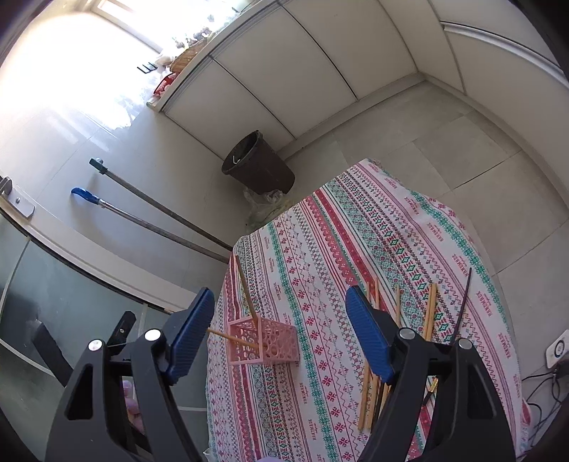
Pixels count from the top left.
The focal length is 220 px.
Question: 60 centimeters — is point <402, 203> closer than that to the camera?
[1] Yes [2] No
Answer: [1]

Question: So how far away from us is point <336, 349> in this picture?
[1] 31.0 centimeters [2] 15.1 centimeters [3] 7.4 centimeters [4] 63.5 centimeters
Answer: [1]

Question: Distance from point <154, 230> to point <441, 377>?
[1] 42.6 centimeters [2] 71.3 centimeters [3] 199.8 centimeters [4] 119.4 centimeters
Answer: [2]

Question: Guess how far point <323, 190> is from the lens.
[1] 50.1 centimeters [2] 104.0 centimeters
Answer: [1]

